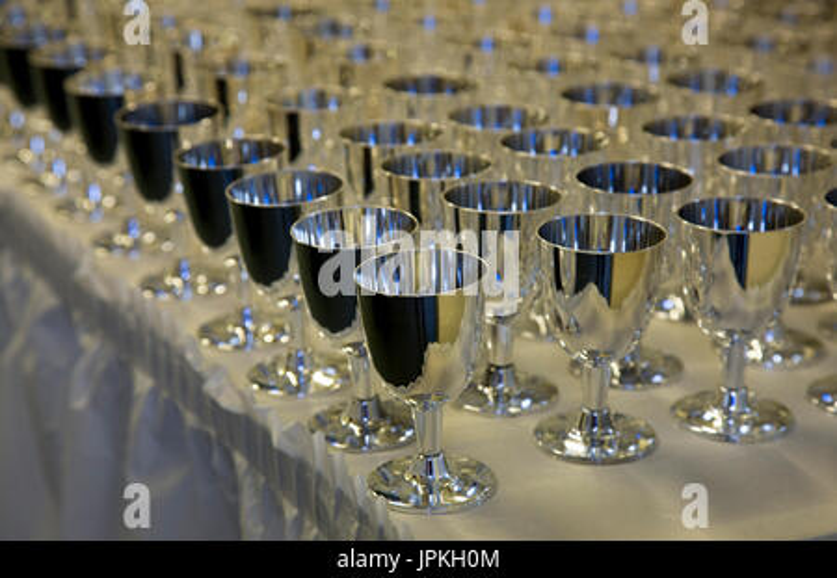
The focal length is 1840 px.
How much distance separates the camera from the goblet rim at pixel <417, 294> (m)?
0.915m.
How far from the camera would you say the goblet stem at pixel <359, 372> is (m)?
1.081m.
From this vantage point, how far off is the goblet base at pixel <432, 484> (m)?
0.999m.
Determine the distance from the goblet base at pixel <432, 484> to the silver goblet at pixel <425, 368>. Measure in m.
0.089m.
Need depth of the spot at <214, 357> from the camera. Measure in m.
1.185m.
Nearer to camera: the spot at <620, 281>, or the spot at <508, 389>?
The spot at <620, 281>.
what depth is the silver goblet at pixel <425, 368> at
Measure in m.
0.938m.
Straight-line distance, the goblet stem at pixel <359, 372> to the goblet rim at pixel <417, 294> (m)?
0.176m.
